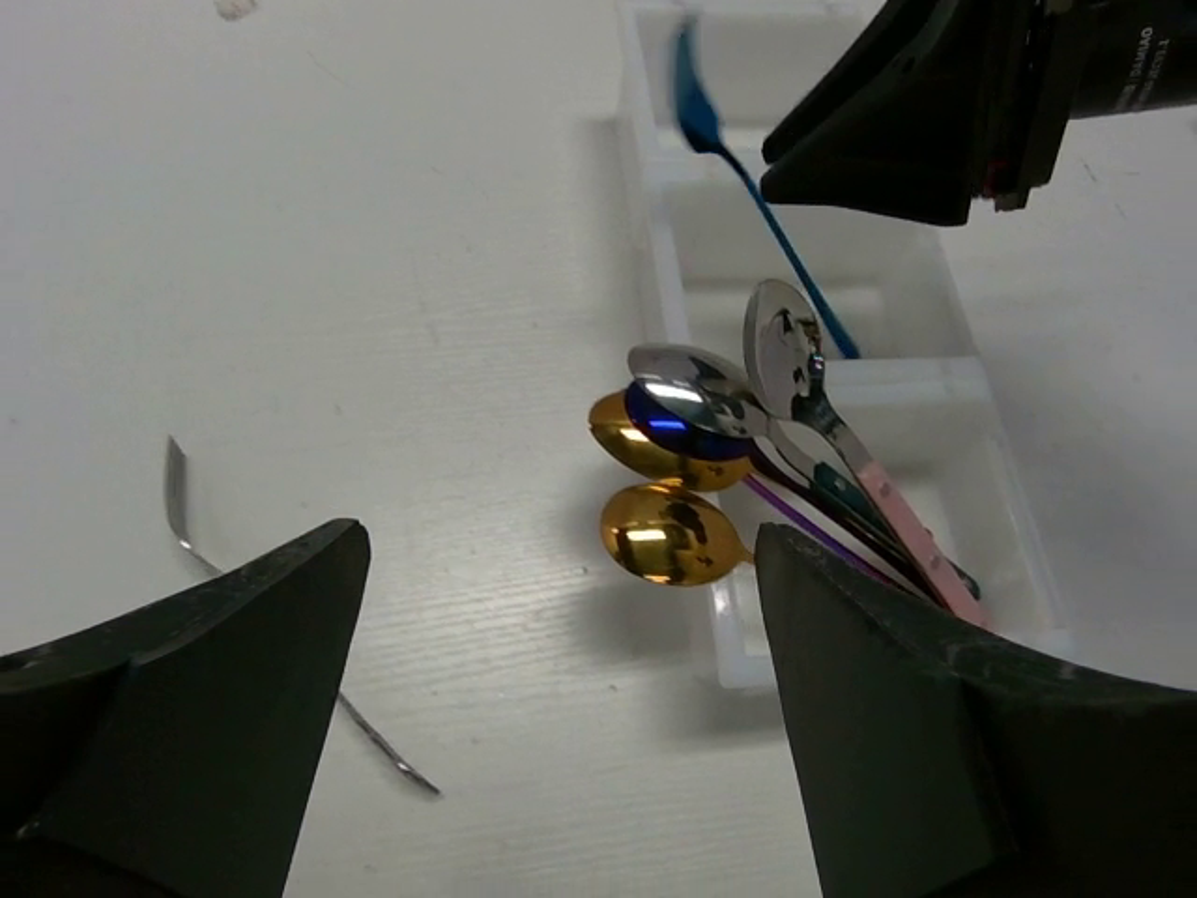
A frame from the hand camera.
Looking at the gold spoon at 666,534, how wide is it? 3.6 cm.
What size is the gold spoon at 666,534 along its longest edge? 5.2 cm.
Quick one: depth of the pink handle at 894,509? 31.7 cm.
